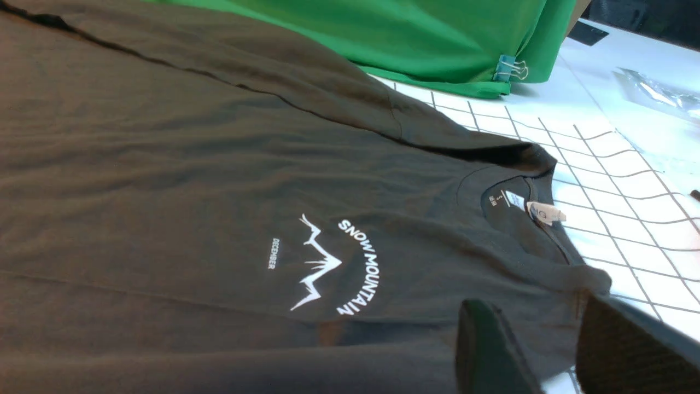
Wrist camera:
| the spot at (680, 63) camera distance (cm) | 107 |
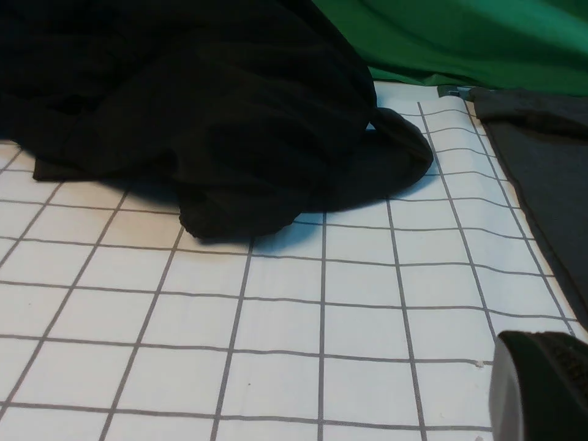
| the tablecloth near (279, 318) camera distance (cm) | 31 |
